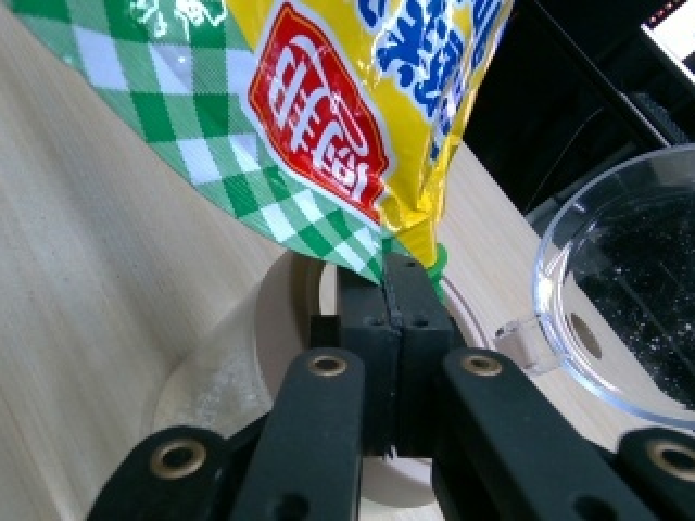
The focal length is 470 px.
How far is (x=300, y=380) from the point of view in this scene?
0.220 ft

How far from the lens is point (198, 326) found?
200mm

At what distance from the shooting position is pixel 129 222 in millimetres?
208

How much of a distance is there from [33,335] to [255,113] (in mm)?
137

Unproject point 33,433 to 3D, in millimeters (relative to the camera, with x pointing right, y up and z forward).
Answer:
(-97, -54, 142)

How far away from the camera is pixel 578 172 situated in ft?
5.524

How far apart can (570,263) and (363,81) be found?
0.105 metres

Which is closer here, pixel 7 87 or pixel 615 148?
pixel 7 87

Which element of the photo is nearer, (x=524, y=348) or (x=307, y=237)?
(x=307, y=237)

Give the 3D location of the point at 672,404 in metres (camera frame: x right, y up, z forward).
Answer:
(0.092, -0.041, 0.136)

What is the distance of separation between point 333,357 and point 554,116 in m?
1.954

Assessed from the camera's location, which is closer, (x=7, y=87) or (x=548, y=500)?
(x=548, y=500)

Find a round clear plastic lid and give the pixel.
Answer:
(676, 283)

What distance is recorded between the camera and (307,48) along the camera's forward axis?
0.300ft

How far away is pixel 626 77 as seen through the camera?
1.548 metres

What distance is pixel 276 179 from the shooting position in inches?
3.04

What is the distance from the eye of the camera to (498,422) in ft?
0.199
